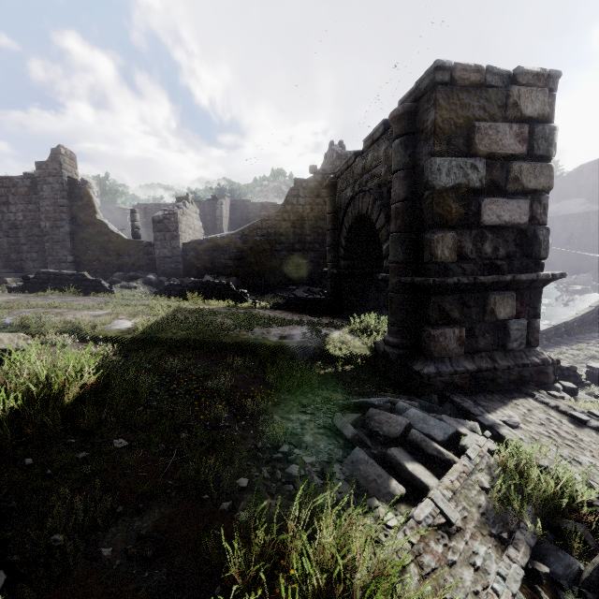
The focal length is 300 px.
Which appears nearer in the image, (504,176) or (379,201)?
(504,176)

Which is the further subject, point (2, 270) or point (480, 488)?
point (2, 270)

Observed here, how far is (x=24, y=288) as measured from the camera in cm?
1142

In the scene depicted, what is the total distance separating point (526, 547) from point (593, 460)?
2148 millimetres

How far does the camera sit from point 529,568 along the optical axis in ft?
9.02

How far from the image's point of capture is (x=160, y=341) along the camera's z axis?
255 inches

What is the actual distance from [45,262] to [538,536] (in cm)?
2095

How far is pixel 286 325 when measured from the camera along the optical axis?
865 centimetres

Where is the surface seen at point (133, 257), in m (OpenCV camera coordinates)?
(-8.90, -2.23, 16.05)

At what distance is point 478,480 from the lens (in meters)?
3.37

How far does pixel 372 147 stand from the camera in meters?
8.00

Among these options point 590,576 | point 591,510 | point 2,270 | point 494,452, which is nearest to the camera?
point 590,576

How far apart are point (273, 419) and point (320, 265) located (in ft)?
43.5

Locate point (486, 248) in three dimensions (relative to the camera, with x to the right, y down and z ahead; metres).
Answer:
(3.63, -0.99, 5.83)

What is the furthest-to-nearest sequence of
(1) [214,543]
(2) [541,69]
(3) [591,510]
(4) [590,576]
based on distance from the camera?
(2) [541,69] → (3) [591,510] → (4) [590,576] → (1) [214,543]

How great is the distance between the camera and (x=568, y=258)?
34156 millimetres

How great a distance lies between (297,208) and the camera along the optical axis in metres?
16.4

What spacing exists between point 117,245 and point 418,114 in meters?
15.7

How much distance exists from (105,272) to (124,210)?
97.8 feet

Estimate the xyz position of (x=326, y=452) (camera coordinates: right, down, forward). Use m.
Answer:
(0.35, 2.03, 3.98)

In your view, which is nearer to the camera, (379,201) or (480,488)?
(480,488)

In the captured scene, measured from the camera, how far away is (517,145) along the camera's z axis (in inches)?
220

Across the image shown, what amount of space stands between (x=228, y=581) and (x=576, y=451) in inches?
189
